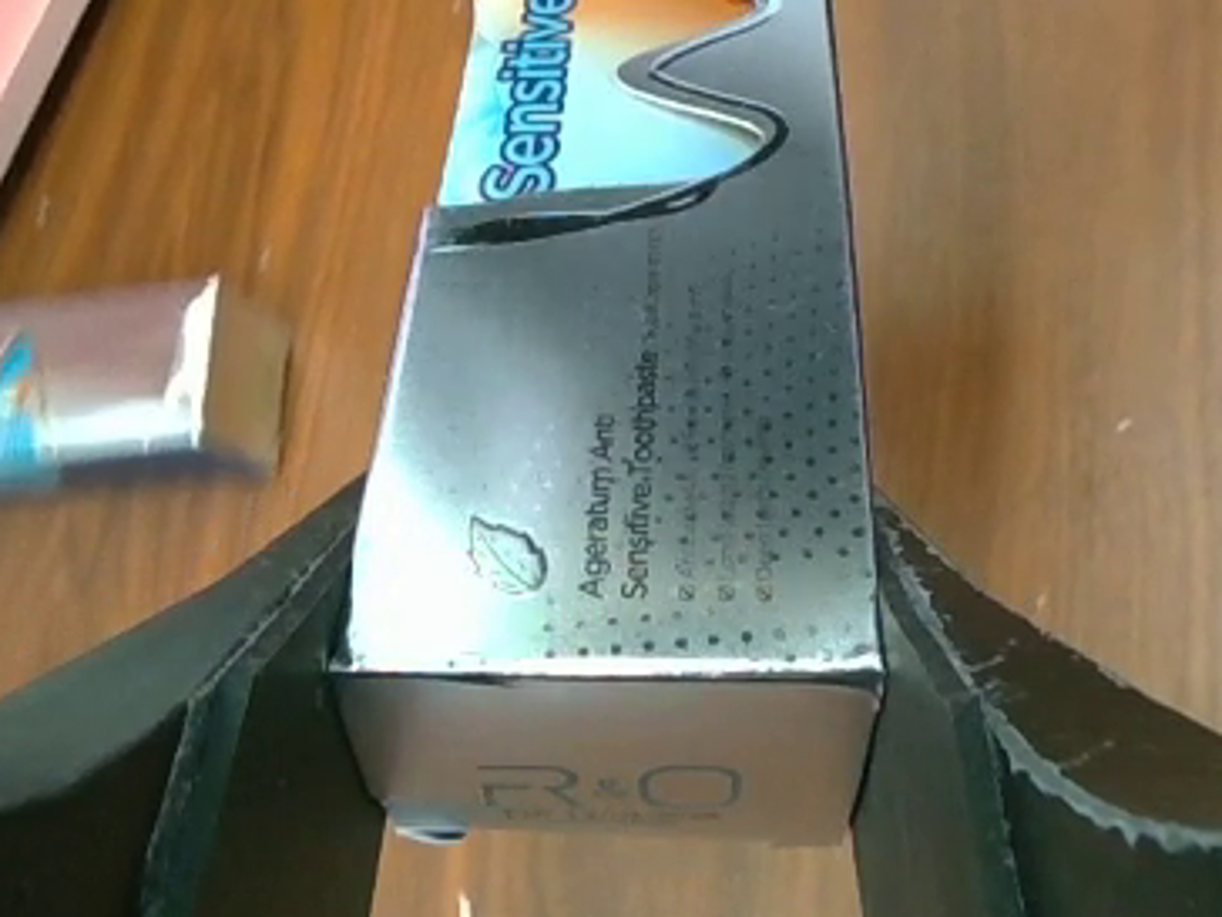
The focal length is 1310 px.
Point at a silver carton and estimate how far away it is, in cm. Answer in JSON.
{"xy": [612, 619], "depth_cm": 10.8}
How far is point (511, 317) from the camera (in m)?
0.131
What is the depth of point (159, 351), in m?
0.370
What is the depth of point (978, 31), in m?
0.378
